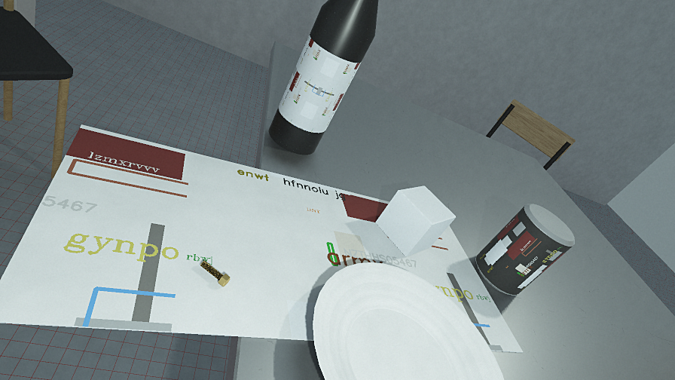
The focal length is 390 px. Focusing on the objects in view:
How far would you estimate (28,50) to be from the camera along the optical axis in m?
1.24

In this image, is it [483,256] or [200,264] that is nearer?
[200,264]

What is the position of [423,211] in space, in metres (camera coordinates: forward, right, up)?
(0.475, 0.104, -0.026)

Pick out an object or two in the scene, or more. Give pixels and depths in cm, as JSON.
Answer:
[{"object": "can", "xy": [523, 249], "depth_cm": 49.8}, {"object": "cube", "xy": [414, 219], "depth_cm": 47.8}, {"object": "bolt", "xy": [216, 274], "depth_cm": 33.8}]

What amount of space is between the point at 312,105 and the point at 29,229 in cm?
33.2

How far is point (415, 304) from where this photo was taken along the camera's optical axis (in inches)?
16.49

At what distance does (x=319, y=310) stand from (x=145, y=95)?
2.20 metres

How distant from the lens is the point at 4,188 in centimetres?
136.0

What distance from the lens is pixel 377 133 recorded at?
766 millimetres

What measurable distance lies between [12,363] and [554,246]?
1268mm

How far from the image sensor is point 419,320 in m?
0.41

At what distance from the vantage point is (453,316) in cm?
41.8

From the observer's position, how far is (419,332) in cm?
39.8

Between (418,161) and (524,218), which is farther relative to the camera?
(418,161)

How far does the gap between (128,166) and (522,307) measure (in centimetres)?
51.3

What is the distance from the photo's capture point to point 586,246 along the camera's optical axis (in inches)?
32.16

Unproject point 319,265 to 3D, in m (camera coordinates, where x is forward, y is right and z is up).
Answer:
(0.412, -0.019, -0.079)

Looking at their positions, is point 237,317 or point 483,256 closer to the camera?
point 237,317
